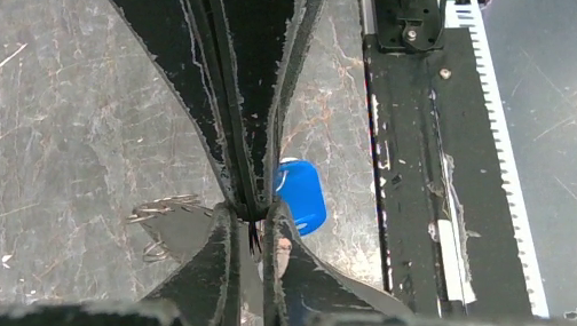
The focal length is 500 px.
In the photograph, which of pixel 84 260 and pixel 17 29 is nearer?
pixel 84 260

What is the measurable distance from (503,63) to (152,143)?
1.203ft

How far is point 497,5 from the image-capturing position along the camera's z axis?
556 millimetres

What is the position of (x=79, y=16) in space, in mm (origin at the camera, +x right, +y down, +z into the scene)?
(-237, -166, 542)

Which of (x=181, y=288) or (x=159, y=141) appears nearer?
(x=181, y=288)

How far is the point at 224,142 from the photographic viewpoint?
0.115 metres

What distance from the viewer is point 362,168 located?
46.9 cm

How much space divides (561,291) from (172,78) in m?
0.425

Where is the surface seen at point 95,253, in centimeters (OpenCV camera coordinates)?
(-17.0, 8.0, 42.8)

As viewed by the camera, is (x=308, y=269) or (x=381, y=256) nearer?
(x=308, y=269)

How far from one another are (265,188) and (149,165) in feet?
1.185

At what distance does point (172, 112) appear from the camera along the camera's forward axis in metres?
0.490

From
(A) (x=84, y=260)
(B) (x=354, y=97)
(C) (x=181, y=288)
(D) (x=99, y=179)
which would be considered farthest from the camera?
(B) (x=354, y=97)

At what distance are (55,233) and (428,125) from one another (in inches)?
14.34

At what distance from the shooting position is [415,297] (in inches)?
16.51

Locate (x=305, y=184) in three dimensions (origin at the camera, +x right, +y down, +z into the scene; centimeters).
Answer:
(0.5, 0.8, 17.5)

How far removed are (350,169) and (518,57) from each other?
22.3cm

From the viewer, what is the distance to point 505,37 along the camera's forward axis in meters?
0.536

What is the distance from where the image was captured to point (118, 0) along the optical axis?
0.281 feet

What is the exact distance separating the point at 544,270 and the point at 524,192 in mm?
71

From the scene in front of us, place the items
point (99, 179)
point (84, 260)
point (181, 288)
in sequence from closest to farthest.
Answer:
point (181, 288) < point (84, 260) < point (99, 179)

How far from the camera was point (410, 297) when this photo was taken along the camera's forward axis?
42.0cm

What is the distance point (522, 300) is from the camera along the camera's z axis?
1.373ft
